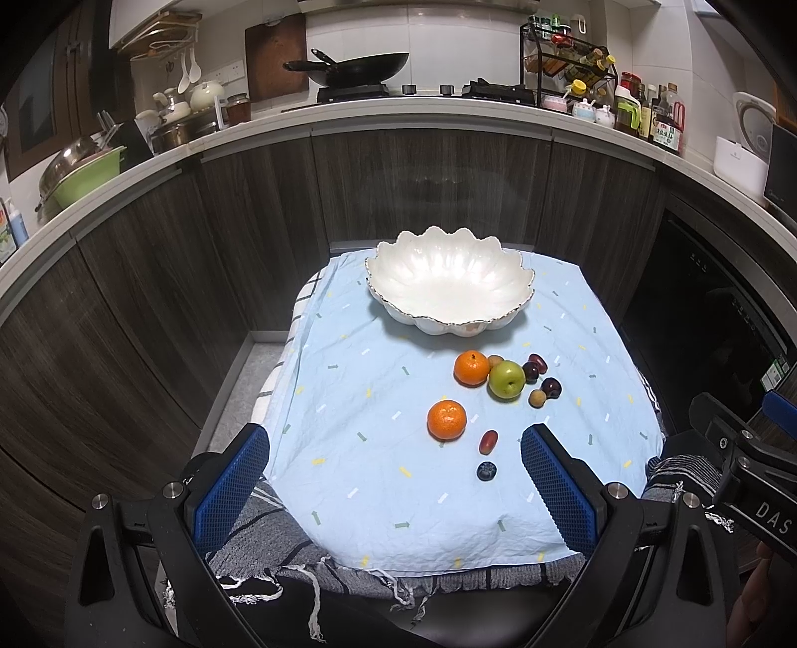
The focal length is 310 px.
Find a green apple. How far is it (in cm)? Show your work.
Pixel: (507, 377)
Edges: (506, 360), (506, 399)
Span in the image = 399 - 360 = 39 px
Actual span ≈ 4.8 cm
Depth = focal length * actual span / span in the image = 310 * 4.8 / 39 = 38.2 cm
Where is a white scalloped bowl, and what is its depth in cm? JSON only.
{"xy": [461, 284], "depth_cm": 55.6}
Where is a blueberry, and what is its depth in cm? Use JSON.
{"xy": [485, 471], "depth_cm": 29.6}
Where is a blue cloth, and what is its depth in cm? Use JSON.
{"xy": [391, 500], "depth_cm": 28.8}
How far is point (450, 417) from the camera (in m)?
0.33
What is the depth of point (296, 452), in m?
0.33
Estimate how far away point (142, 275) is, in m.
0.53
